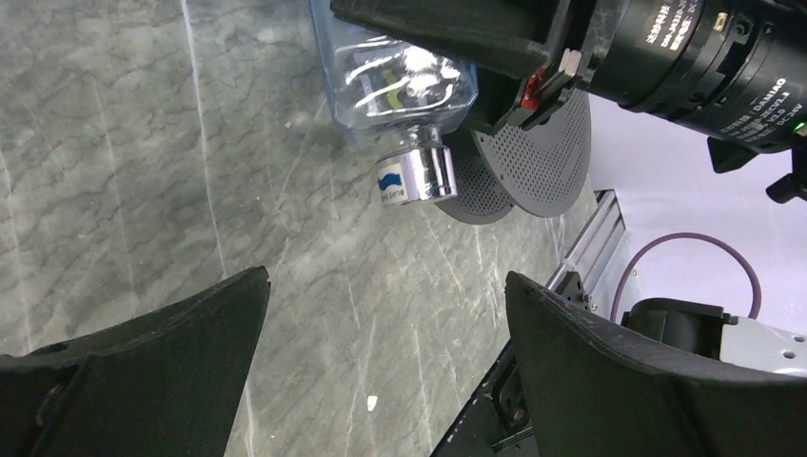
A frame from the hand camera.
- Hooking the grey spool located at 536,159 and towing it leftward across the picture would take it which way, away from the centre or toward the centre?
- Toward the centre.
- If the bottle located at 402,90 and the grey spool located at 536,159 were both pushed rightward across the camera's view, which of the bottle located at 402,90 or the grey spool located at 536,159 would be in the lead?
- The grey spool.
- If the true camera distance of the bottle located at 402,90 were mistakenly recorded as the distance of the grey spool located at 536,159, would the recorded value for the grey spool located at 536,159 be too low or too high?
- Too low.
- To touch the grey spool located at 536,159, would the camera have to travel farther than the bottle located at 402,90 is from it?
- Yes.
